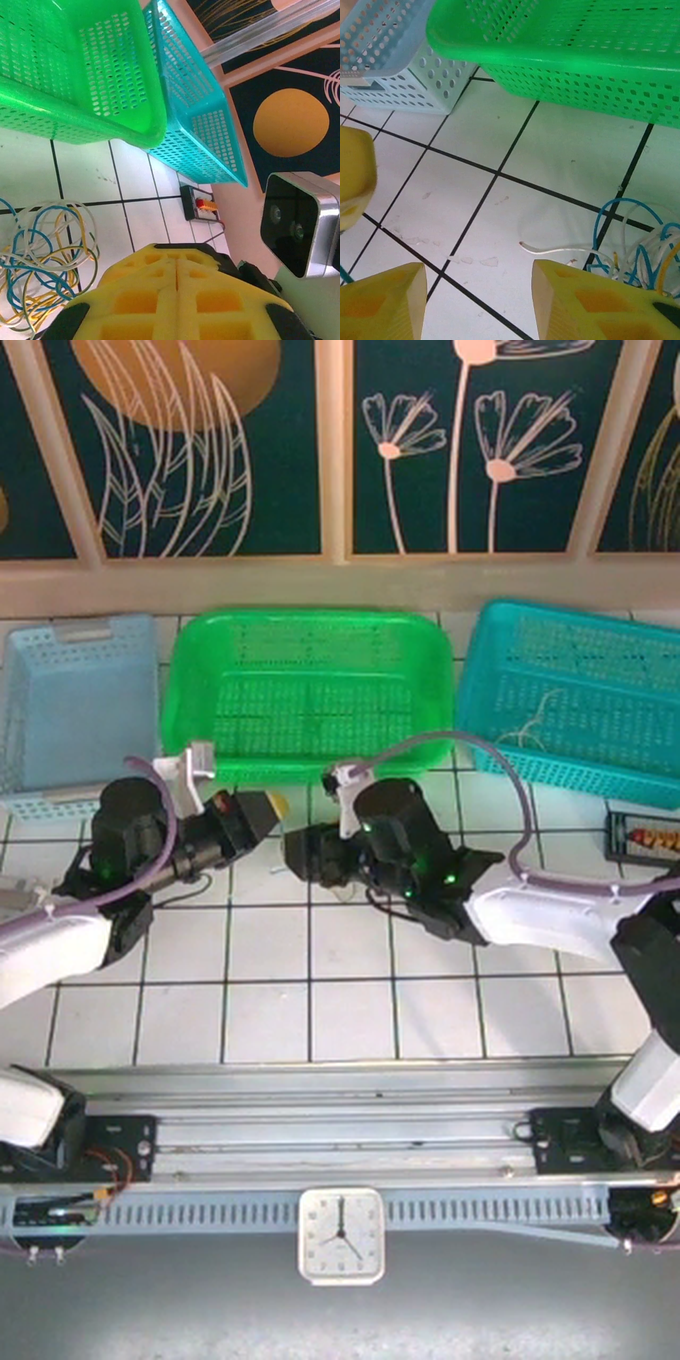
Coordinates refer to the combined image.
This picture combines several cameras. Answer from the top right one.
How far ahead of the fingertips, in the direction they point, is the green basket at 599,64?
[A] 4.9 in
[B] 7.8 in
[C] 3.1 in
C

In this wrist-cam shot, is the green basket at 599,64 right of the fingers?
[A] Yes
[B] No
A

